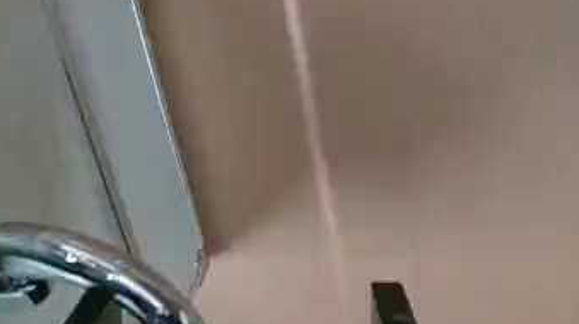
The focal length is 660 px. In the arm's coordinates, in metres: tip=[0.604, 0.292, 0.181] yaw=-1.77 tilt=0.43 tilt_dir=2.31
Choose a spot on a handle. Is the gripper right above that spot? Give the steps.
Handle: at (122, 294)
Going straight down, the gripper lands at: (366, 30)
Error right in the picture ≈ -0.023 m
Error up in the picture ≈ 0.014 m (as if seen from straight overhead; perspective puts the point's pixel below the landing spot)
Picture right, in the arm's axes = (cos(yaw), sin(yaw)) = (cos(-1.77), sin(-1.77)) = (-0.198, -0.980)
Picture up, in the arm's axes = (-sin(yaw), cos(yaw)) = (0.980, -0.198)
Move = error right × picture right + error up × picture up = -0.023 × (-0.198, -0.980) + 0.014 × (0.980, -0.198) = (0.018, 0.020) m
New position = tip + move = (0.604, 0.292) + (0.018, 0.020) = (0.622, 0.312) m
Distance to move = √(0.018² + 0.020²) = 0.027 m
Lined up (within 0.02 m)? 0.027 ≥ 0.02, so no
